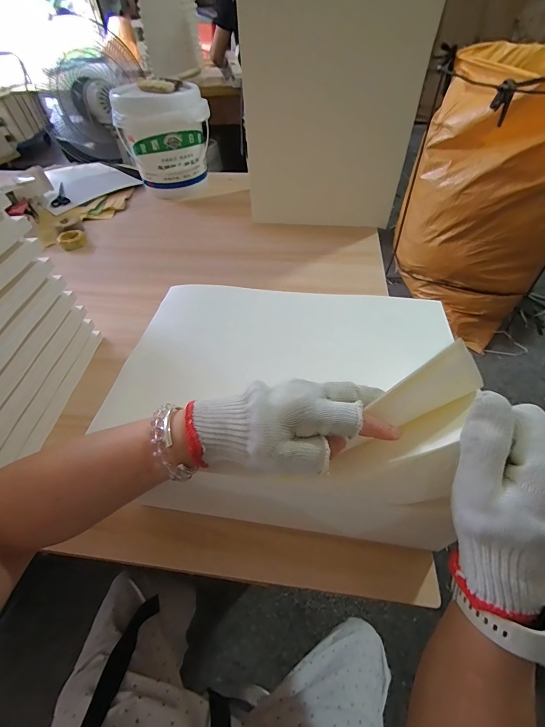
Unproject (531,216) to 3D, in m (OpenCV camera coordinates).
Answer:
(1.036, -0.586, 1.255)

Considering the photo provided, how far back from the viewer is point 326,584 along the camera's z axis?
0.36m

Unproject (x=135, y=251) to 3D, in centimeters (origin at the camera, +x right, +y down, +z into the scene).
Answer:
(-35.5, -29.0, 81.2)

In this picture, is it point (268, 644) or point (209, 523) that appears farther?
point (268, 644)

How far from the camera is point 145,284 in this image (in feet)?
2.48

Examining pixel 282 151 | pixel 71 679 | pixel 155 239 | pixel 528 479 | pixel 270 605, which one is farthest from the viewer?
pixel 270 605

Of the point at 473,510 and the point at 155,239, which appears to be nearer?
the point at 473,510

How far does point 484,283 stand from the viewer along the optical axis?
4.782 feet

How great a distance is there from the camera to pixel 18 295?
440 millimetres

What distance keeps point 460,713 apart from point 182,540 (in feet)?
1.02

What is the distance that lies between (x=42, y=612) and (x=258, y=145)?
141.4 centimetres

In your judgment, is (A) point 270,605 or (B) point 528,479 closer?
(B) point 528,479

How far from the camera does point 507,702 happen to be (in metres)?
0.21

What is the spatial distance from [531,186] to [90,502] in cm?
168.0

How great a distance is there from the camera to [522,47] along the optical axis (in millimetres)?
1388

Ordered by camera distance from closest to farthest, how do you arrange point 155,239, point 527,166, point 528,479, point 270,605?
point 528,479 → point 155,239 → point 270,605 → point 527,166

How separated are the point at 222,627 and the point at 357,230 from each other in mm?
1221

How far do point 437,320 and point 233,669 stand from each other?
3.547 feet

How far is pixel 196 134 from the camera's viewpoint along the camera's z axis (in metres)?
0.92

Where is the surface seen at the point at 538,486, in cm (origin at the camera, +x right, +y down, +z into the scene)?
(15.5, 7.2, 18.3)

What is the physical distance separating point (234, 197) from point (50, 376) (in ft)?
2.81

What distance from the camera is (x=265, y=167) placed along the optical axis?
2.550 ft

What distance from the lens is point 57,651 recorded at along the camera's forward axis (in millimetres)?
914
